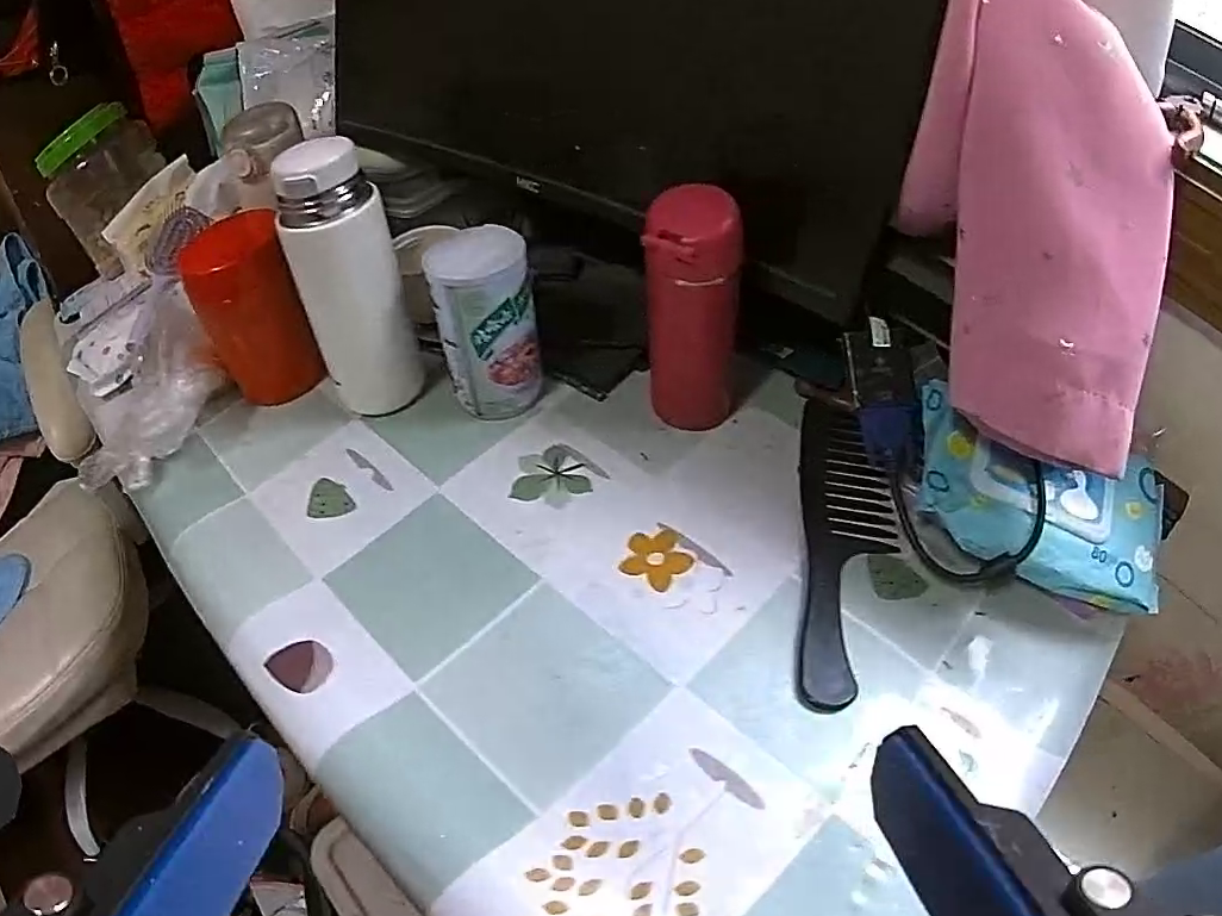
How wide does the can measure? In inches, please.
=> 2.4
